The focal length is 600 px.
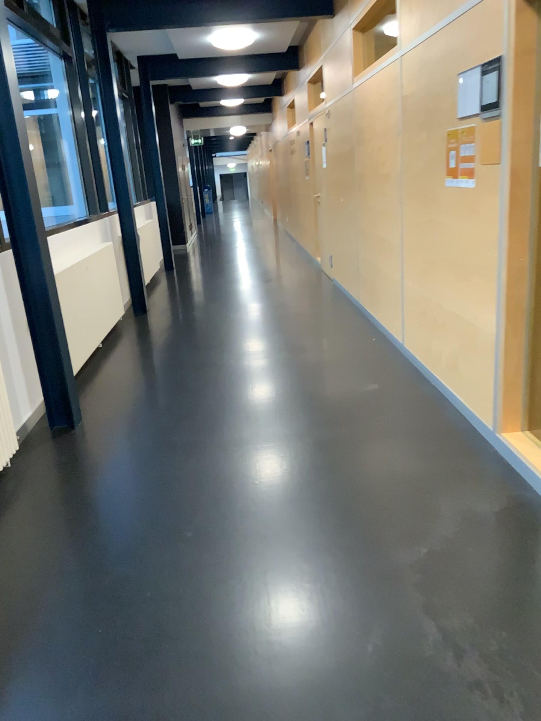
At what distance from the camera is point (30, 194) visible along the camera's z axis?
11.1 ft

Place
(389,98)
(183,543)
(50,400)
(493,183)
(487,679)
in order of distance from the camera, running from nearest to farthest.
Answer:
1. (487,679)
2. (183,543)
3. (493,183)
4. (50,400)
5. (389,98)

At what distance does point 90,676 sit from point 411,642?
970 millimetres

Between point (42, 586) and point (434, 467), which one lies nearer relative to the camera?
point (42, 586)

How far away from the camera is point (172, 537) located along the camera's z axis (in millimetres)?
2439

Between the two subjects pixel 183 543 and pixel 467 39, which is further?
pixel 467 39

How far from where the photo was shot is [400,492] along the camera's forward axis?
2635mm

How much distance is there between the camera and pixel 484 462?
9.29 feet

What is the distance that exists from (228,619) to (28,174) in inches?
104

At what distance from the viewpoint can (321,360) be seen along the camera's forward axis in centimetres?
447

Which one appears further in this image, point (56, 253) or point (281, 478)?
point (56, 253)

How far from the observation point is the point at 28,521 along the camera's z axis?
104 inches

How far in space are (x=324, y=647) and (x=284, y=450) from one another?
4.50ft

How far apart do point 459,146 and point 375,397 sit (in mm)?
1526

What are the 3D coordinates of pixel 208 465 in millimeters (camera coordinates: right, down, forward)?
(-309, 570, 3035)

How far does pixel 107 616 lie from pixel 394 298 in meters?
3.31

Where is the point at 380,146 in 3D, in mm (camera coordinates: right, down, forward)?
(861, -1597, 4625)

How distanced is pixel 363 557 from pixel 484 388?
1248mm

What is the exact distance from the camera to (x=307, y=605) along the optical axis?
6.57 ft

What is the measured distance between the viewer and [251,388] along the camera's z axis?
4.02 m

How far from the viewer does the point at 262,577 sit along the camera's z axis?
7.08 ft

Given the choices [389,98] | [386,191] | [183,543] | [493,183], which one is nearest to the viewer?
[183,543]

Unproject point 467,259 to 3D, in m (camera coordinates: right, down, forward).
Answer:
(1.04, -0.49, 3.12)
